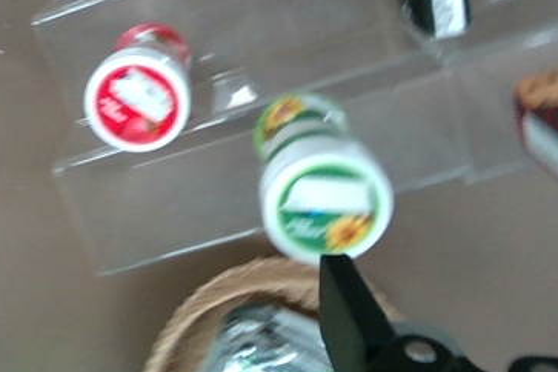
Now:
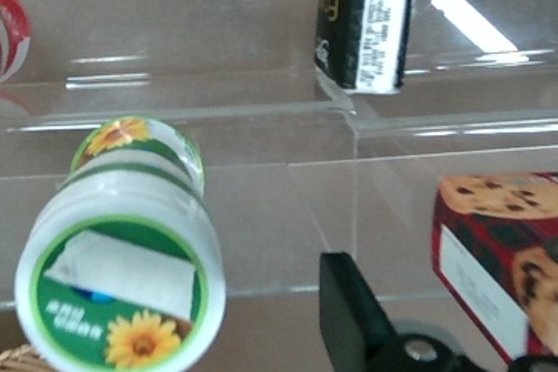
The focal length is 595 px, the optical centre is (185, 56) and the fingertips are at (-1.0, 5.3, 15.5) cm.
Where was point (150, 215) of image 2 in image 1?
[332, 161]
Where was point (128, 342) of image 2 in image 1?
[338, 234]
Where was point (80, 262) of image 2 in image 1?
[300, 197]
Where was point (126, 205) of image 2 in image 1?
[315, 159]
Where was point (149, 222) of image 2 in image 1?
[332, 165]
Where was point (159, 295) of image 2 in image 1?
[350, 205]
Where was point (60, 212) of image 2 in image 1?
[280, 174]
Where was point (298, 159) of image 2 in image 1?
[407, 93]
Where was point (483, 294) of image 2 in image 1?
[556, 159]
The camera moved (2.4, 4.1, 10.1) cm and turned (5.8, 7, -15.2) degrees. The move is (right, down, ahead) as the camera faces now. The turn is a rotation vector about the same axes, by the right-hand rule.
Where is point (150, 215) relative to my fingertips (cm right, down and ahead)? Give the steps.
Same point in image 1: (332, 161)
Lens distortion: small
Without the rotation = (332, 161) rotated by (-5.8, -7, 15.2) degrees = (220, 247)
Parallax in x = 220 - 150 = 70 px
Pixels from centre = 220 - 185 = 35 px
Depth = (focal length * move right - pixels from centre * move ahead) / parallax = (595 * 2.4 - 35 * 10.1) / 70 = (1428 - 353.5) / 70 = 1074.5 / 70 = 15.3 cm
Right of the camera = (x - centre x) * depth / focal length = (150 - 185) * 15.3 / 595 = -0.9 cm
Down from the camera = (y - centre y) * depth / focal length = (215 - 56) * 15.3 / 595 = 4.1 cm
Offset = (right, down, depth) - fingertips = (-0.9, 4.1, 15.3) - (-1.0, 5.3, 15.5) = (0.1, -1.2, -0.2) cm
Between the fingers? maybe
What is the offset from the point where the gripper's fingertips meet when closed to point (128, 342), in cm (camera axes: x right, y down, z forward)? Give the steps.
Same point in image 1: (338, 234)
Lens distortion: small
Without the rotation = (338, 234) rotated by (-5.8, -7, 15.2) degrees = (207, 323)
Parallax in x = 207 - 128 = 79 px
Pixels from centre = 207 - 185 = 22 px
Depth = (focal length * move right - pixels from centre * move ahead) / parallax = (595 * 2.4 - 22 * 10.1) / 79 = (1428 - 222.2) / 79 = 1205.8 / 79 = 15.3 cm
Right of the camera = (x - centre x) * depth / focal length = (128 - 185) * 15.3 / 595 = -1.5 cm
Down from the camera = (y - centre y) * depth / focal length = (342 - 56) * 15.3 / 595 = 7.4 cm
Offset = (right, down, depth) - fingertips = (-1.5, 7.4, 15.3) - (-1.0, 5.3, 15.5) = (-0.5, 2.1, -0.2) cm
Between the fingers? no
